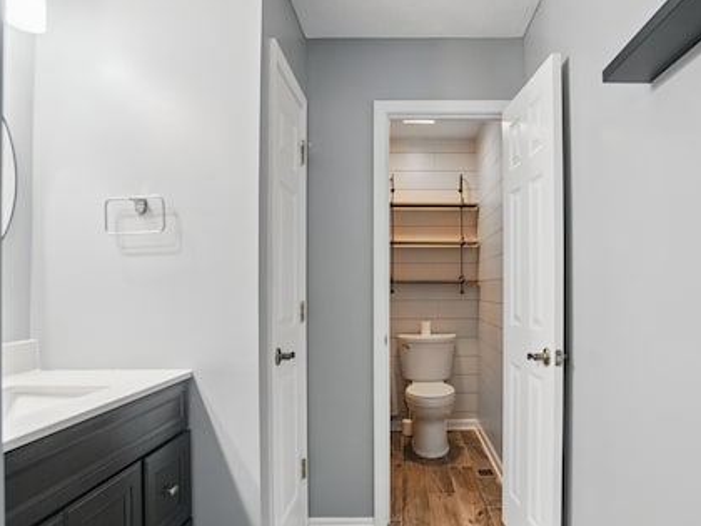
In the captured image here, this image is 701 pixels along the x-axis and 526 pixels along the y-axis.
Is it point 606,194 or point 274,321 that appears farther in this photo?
point 274,321

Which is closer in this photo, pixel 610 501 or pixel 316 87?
pixel 610 501

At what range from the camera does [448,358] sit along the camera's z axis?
385 cm

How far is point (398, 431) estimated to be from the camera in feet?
13.7

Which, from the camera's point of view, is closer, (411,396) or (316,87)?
(316,87)

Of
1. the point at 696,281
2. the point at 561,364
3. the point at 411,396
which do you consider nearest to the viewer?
the point at 696,281

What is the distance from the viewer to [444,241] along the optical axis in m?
4.22

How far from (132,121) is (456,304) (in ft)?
9.98

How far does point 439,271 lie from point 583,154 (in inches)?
103

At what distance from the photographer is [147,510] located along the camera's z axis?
153cm

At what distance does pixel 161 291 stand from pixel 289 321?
566mm

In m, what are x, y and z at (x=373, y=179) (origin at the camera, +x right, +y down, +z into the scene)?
(0.13, -0.43, 2.65)

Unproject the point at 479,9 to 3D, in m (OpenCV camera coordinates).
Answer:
(0.63, -1.20, 2.37)

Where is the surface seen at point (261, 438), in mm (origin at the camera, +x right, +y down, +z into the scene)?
(-312, 634, 1801)

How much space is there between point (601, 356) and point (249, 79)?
5.10ft

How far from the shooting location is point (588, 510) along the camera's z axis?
1.59 meters

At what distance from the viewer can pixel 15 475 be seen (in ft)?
3.53

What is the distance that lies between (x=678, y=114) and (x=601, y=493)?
3.86ft

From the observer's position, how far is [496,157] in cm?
343

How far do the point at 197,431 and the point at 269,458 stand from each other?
0.28 metres

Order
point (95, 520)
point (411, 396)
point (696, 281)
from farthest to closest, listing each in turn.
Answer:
point (411, 396)
point (95, 520)
point (696, 281)

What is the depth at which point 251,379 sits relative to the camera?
180 centimetres

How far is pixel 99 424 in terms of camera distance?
1.35 m
